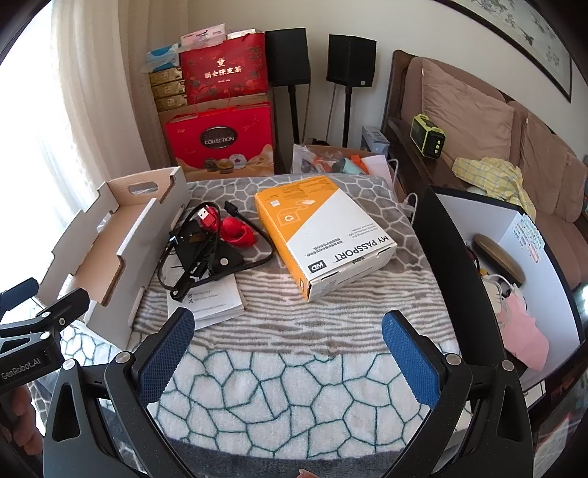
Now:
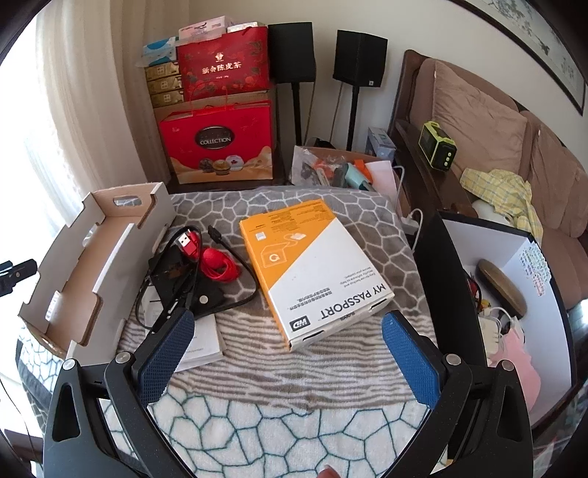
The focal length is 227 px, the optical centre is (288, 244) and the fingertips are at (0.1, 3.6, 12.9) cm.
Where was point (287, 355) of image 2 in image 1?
[305, 305]
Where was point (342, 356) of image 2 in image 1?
[356, 304]
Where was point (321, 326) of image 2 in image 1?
[336, 267]
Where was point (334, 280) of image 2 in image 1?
[343, 233]
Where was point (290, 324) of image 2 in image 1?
[308, 267]
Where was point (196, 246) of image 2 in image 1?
[214, 218]
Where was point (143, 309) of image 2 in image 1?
[164, 276]
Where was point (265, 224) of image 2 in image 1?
[278, 194]
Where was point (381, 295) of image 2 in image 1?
[385, 244]
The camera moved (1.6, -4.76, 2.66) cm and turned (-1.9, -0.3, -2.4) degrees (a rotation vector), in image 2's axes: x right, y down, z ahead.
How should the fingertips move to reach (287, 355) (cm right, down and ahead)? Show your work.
In image 1: (305, 305)
Lens distortion: too large to triangulate
Depth by eye ≈ 18.7 cm
Right of the camera ≈ -0.1 cm
Down from the camera ≈ 10.0 cm
From the fingertips = (right, down, depth) − fingertips = (-0.1, 10.0, 18.7) − (0.1, 3.6, 12.9) = (-0.2, 6.4, 5.8) cm
Between the fingers? no
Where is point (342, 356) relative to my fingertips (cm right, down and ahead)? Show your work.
In image 1: (356, 304)
Lens distortion: too large to triangulate
Depth by eye ≈ 18.4 cm
Right of the camera ≈ 5.0 cm
Down from the camera ≈ 10.2 cm
From the fingertips = (right, down, depth) − fingertips = (5.0, 10.2, 18.4) − (0.1, 3.6, 12.9) = (4.9, 6.6, 5.5) cm
Between the fingers? no
